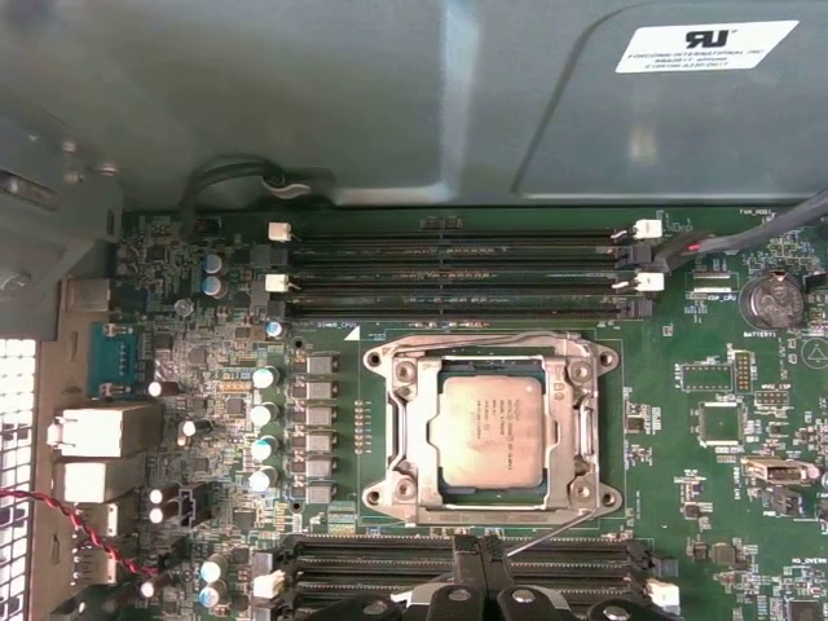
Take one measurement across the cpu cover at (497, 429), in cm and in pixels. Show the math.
True size: about 8.3 cm
Edge pixels: (386, 429), (598, 429)
Size in pixels = 598 - 386 = 212 px
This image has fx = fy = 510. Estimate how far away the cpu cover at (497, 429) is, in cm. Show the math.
Distance from the camera = focal length * true size / size in pixels = 510 * 8.3 / 212 = 20.0 cm
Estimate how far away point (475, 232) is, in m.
0.212
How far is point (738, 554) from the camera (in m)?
0.199
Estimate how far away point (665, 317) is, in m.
0.207
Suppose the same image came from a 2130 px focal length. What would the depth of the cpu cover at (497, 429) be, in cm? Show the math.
Distance from the camera = focal length * true size / size in pixels = 2130 * 8.3 / 212 = 83.4 cm
